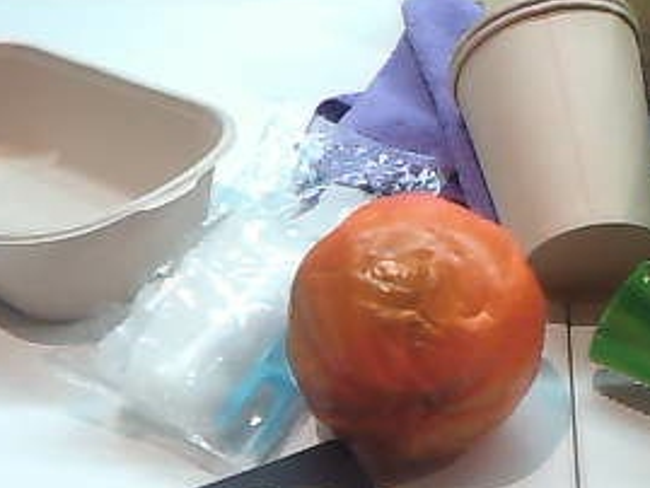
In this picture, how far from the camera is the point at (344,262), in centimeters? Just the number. 31.2
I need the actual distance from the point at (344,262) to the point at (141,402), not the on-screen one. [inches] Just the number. 3.2
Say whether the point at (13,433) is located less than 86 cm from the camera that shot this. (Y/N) Y
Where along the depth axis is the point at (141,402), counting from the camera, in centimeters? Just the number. 34.7
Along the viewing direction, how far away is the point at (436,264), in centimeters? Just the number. 30.7
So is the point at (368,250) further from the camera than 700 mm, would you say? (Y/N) N
